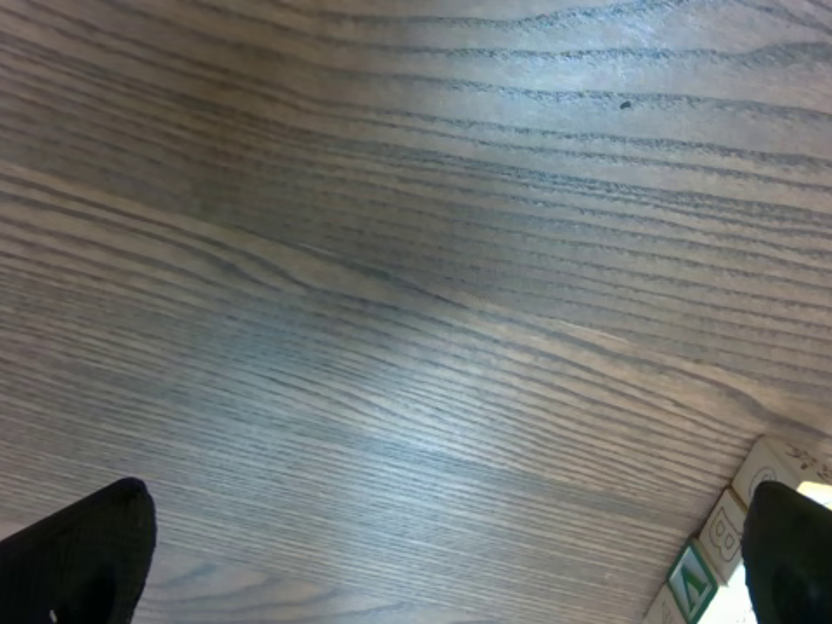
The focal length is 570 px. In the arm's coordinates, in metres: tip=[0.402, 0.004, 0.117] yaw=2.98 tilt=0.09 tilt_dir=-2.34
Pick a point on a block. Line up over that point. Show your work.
Block: pixel (782, 461)
Going straight down, the gripper lands at: (422, 280)
Error right in the image ≈ 0.148 m
Error up in the image ≈ -0.074 m
Image right, in the arm's axes = (cos(yaw), sin(yaw)) = (cos(2.98), sin(2.98)) = (-0.987, 0.161)
Image up, in the arm's axes = (-sin(yaw), cos(yaw)) = (-0.161, -0.987)
Move = error right · image right + error up · image up = 0.148 · (-0.987, 0.161) + (-0.074) · (-0.161, -0.987) = (-0.134, 0.097) m
Goal = tip + move = (0.402, 0.004) + (-0.134, 0.097) = (0.268, 0.101) m
Length of the move = √((-0.134)² + 0.097²) = 0.165 m
Lined up before the move (within 0.02 m)? 0.165 ≥ 0.02, so no
